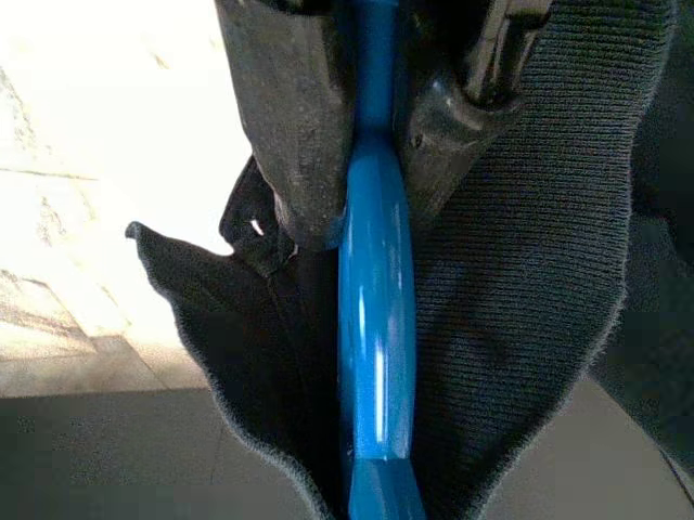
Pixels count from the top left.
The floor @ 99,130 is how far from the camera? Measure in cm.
79.5 cm

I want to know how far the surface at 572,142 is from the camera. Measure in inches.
3.5 in

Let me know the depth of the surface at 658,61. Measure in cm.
8.2 cm

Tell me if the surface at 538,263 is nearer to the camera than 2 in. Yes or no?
No

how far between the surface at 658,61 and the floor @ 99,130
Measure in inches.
35.6 in

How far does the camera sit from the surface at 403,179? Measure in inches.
2.6 in

